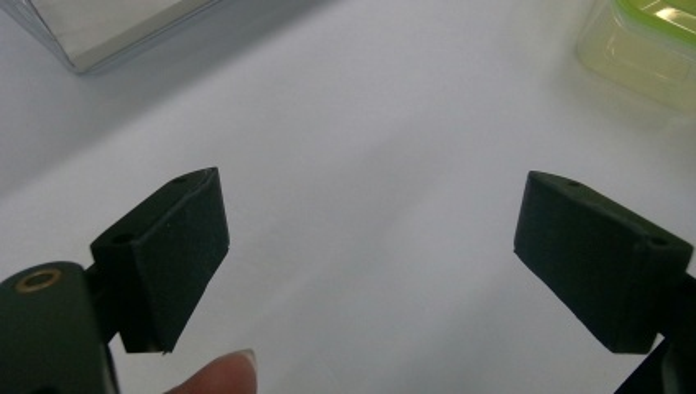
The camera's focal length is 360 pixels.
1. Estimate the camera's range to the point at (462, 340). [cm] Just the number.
17.4
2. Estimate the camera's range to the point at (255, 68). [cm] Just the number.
21.8
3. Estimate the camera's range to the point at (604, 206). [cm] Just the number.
7.7
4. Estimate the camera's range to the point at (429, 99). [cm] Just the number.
21.6
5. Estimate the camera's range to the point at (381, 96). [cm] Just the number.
21.5
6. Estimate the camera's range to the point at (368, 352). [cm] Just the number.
17.0
